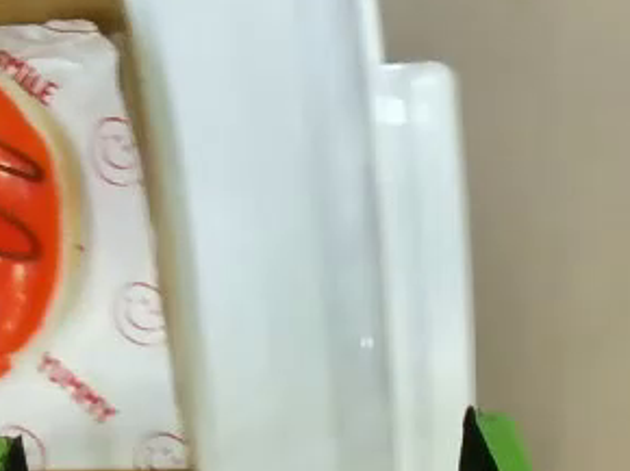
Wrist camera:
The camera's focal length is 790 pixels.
Query: Work out how far the spot at (33, 1) is from the camera's viewpoint.
Result: It's 6.8 in away.
Query: Calculate the distance from the spot at (220, 428) to the spot at (33, 1).
Result: Roughly 4.9 in.
Query: Estimate how far the spot at (400, 55) lies from the spot at (552, 317) in the physical scene.
Result: I get 3.3 in.
Query: Say whether the spot at (389, 252) is located less than 4.2 in from the camera that shot this. Reply YES or NO.
Result: NO
Query: Find the real distance, not the image one, between the spot at (574, 422) and the spot at (389, 252).
Result: It comes to 3.3 in.
Query: Looking at this photo, what's the depth of the spot at (598, 11)?
Result: 7.8 in.
Query: Quick one: depth of the spot at (400, 55)?
Result: Approximately 7.9 in.
